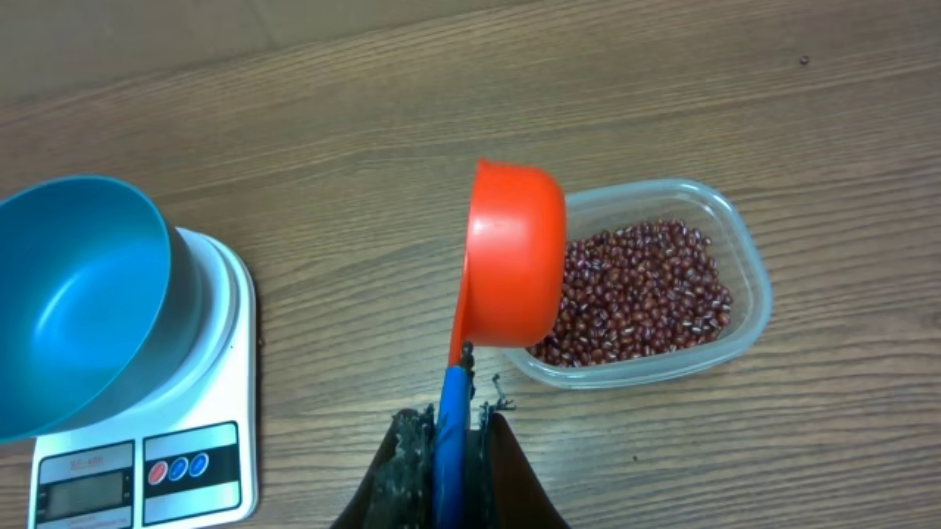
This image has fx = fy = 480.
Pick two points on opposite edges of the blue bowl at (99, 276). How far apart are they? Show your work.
Actual span: about 15.5 cm
Edges: (101, 177), (101, 419)
Span in the image = 419 - 177 = 242 px
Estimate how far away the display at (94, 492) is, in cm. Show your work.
Actual span: about 5.0 cm
Edges: (49, 502), (123, 487)
Span in the image = sqrt((123 - 49)^2 + (502 - 487)^2) = 76 px
Distance from the camera = focal length * actual span / span in the image = 480 * 5.0 / 76 = 31.6 cm
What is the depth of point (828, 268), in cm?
34.4
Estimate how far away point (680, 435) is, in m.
0.311
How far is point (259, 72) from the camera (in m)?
0.484
